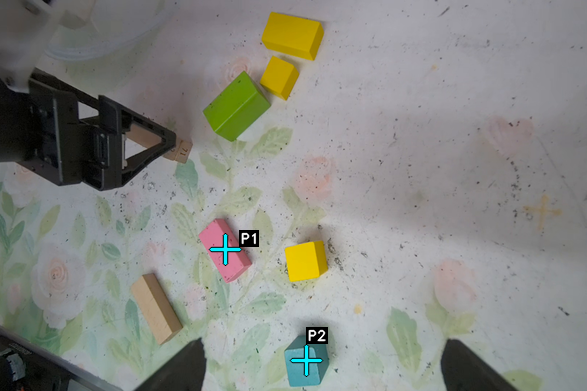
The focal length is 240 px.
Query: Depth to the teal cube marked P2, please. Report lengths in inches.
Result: Somewhere near 8 inches.
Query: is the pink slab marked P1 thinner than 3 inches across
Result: yes
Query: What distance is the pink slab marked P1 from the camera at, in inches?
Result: That's 10 inches.
